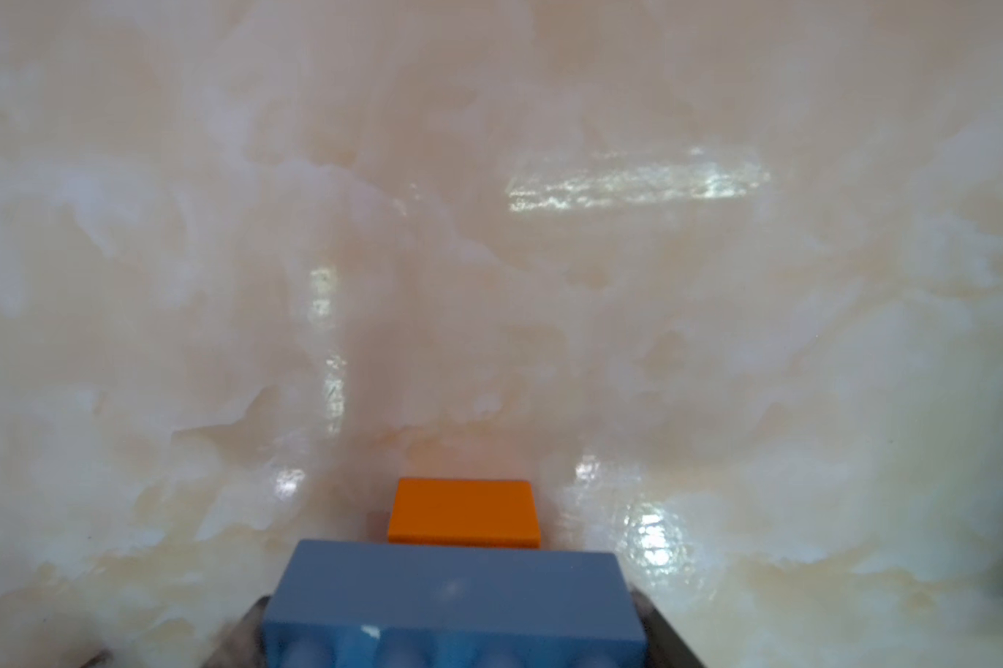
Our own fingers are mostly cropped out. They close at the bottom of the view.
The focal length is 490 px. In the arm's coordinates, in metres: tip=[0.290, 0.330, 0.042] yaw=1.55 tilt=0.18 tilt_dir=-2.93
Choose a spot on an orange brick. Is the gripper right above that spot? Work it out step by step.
Orange brick: pixel (438, 502)
Spot straight below the gripper: (441, 635)
Error right in the picture ≈ -0.001 m
Error up in the picture ≈ 0.014 m
Picture right, in the arm's axes = (cos(yaw), sin(yaw)) = (cos(1.55), sin(1.55)) = (0.021, 1.000)
Picture up, in the arm's axes = (-sin(yaw), cos(yaw)) = (-1.000, 0.021)
Move = error right × picture right + error up × picture up = -0.001 × (0.021, 1.000) + 0.014 × (-1.000, 0.021) = (-0.014, -0.001) m
Goal = tip + move = (0.290, 0.330) + (-0.014, -0.001) = (0.276, 0.329) m
Length of the move = √((-0.014)² + (-0.001)²) = 0.014 m
Lined up (within 0.02 m)? 0.014 < 0.02, so yes
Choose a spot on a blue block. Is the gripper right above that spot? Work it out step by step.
Blue block: pixel (453, 663)
Spot straight below the gripper: (441, 635)
Error right in the picture ≈ 0.003 m
Error up in the picture ≈ 0.013 m (measured parallel to the ground, though from here the point appears below the landing spot)
Picture right, in the arm's axes = (cos(yaw), sin(yaw)) = (cos(1.55), sin(1.55)) = (0.021, 1.000)
Picture up, in the arm's axes = (-sin(yaw), cos(yaw)) = (-1.000, 0.021)
Move = error right × picture right + error up × picture up = 0.003 × (0.021, 1.000) + 0.013 × (-1.000, 0.021) = (-0.013, 0.003) m
Goal = tip + move = (0.290, 0.330) + (-0.013, 0.003) = (0.277, 0.333) m
Length of the move = √((-0.013)² + 0.003²) = 0.013 m
Lined up (within 0.02 m)? 0.013 < 0.02, so yes
